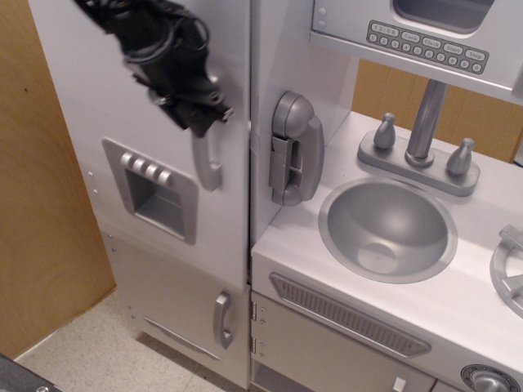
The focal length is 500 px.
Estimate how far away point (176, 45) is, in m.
0.357
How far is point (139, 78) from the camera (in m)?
0.420
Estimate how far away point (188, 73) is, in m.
0.382
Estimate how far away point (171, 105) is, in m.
0.419
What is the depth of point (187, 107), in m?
0.390
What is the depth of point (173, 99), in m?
0.413
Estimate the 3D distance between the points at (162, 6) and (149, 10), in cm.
0.9
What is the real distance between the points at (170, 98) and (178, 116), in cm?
2.3
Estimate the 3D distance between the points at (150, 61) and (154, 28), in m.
0.024
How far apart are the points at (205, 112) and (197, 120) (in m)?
0.014
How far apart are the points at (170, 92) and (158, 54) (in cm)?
4.5
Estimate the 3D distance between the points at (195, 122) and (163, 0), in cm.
10.3
